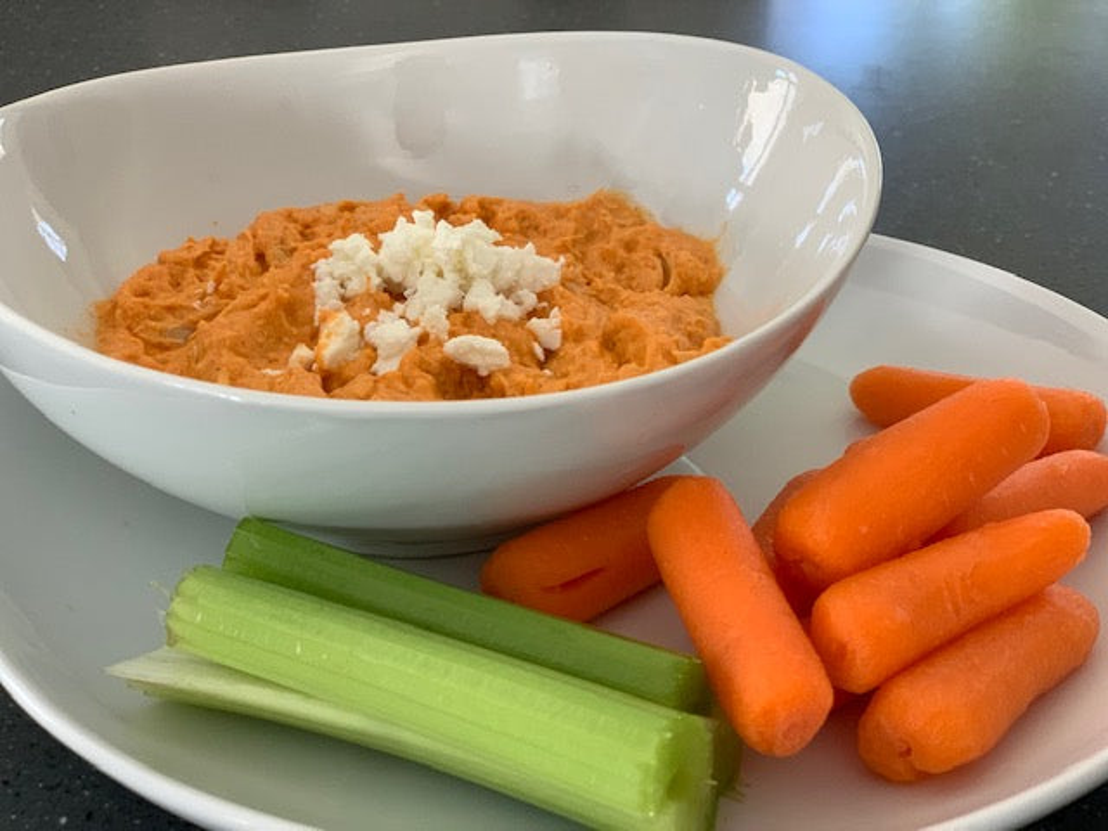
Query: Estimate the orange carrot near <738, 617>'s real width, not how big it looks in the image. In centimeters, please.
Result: 1.6 centimeters
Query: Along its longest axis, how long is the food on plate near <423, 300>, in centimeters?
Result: Looks like 12.0 centimeters.
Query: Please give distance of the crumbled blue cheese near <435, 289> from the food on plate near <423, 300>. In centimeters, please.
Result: About 0.4 centimeters, straight-line.
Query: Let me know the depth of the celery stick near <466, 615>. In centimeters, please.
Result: It's roughly 35.1 centimeters from the lens.
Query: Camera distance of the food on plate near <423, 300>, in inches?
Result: 16.1 inches, roughly.
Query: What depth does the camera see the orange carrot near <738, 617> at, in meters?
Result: Depth: 0.348 meters.
